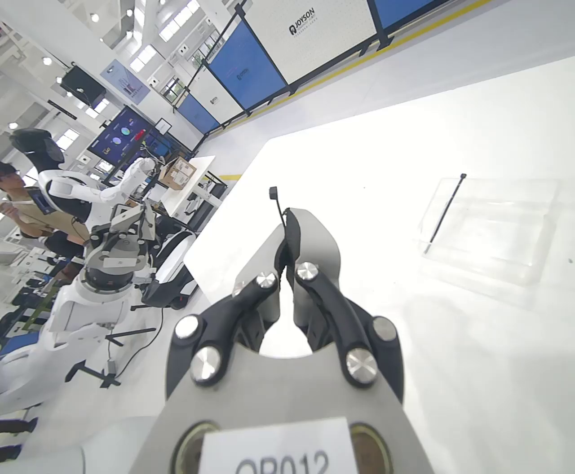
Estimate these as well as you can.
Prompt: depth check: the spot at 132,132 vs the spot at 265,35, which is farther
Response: The spot at 132,132

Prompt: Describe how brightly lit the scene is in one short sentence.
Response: The scene is very brightly lit, with the white surfaces looking almost washed out.

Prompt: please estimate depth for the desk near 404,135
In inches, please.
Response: Approx. 15.0 inches

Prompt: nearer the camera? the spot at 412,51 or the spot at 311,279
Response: The spot at 311,279

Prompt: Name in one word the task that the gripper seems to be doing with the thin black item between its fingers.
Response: Sorting

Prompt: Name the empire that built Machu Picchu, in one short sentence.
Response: Machu Picchu was built by the Inca Empire.

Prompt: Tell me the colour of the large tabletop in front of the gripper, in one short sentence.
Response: The tabletop is white.

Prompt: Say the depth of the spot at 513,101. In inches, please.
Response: Approx. 11.2 inches

